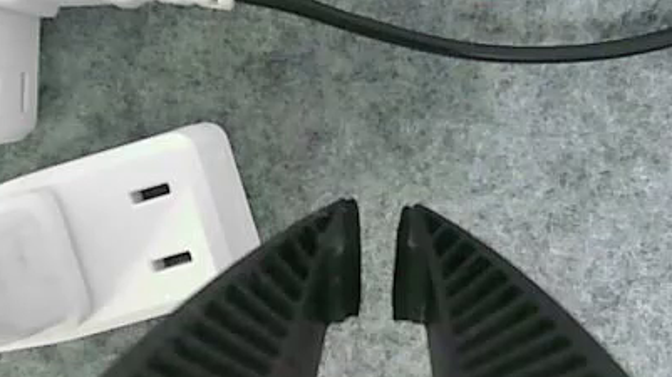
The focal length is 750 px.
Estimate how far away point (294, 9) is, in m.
0.138
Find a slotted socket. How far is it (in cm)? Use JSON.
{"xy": [123, 215], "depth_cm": 12.8}
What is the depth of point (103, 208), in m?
0.127
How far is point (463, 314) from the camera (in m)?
0.101
